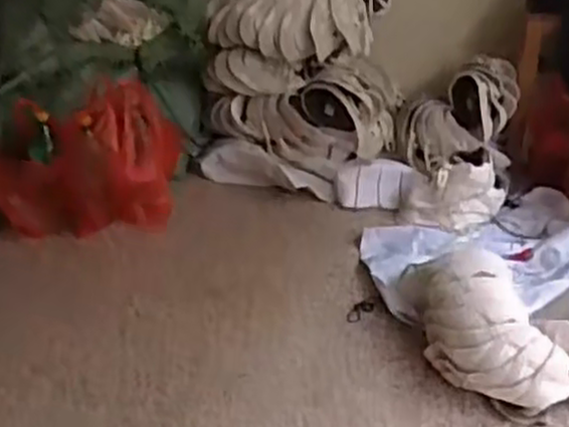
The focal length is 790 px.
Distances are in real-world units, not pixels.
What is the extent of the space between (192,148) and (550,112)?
0.866m

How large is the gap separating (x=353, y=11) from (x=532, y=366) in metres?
1.031

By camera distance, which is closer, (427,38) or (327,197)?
(327,197)

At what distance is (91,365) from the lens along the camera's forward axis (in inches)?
50.79

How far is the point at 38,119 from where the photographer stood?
1.619m

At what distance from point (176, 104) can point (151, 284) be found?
551 millimetres

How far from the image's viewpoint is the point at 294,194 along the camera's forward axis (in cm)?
181.7

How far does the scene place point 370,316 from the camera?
4.647ft

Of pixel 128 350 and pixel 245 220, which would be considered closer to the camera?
pixel 128 350

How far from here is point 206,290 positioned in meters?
1.516

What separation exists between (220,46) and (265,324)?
74.6 centimetres

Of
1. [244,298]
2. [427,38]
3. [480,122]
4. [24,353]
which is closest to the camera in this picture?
[24,353]

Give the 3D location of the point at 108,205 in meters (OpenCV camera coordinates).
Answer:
(-0.363, -0.016, 1.646)

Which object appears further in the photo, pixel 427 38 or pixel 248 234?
pixel 427 38

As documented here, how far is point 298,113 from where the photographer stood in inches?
75.55

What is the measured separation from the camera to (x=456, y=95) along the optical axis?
1901 millimetres

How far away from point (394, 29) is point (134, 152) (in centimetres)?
87.6

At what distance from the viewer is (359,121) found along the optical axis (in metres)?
1.871

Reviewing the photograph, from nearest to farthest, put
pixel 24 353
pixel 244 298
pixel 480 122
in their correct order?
pixel 24 353, pixel 244 298, pixel 480 122

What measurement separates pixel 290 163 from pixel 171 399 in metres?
0.775

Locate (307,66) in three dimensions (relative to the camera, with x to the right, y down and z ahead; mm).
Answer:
(55, -355, 1918)

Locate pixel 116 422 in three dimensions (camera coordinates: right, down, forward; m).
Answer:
(-0.253, 0.314, 1.187)

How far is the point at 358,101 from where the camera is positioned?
1880 mm
